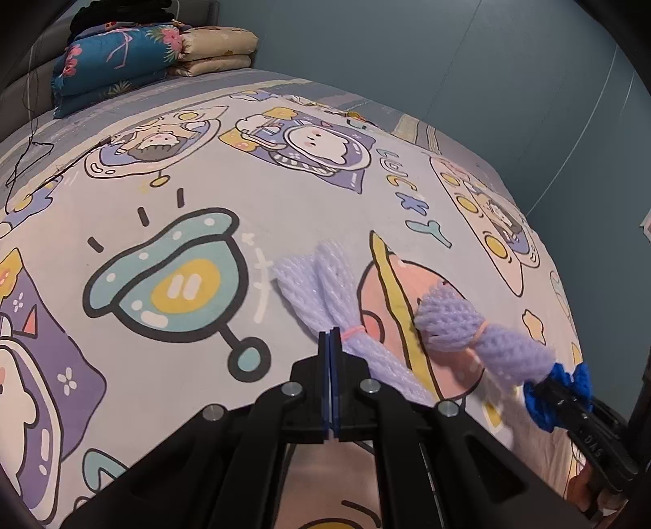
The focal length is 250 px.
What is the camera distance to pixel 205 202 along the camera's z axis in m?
0.23

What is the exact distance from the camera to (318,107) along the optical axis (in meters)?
0.62

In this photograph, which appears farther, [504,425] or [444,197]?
[444,197]

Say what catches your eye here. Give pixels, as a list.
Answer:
- pink band (352, 332)

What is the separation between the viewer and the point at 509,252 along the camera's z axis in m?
0.33

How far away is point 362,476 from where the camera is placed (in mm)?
120

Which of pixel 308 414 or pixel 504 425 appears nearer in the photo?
pixel 308 414

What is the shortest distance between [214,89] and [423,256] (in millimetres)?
952

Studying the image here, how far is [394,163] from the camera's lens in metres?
0.41

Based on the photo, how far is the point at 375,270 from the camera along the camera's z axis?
0.23 metres

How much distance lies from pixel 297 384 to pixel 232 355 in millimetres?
93

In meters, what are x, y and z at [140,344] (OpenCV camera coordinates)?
(-0.128, 0.047, 0.133)

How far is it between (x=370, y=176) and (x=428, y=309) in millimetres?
245

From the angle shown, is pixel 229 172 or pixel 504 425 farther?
pixel 229 172

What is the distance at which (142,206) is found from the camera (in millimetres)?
207

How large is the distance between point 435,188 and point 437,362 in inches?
12.63

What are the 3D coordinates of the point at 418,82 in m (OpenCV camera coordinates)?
(0.506, -1.059, 0.988)

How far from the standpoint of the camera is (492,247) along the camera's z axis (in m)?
0.32
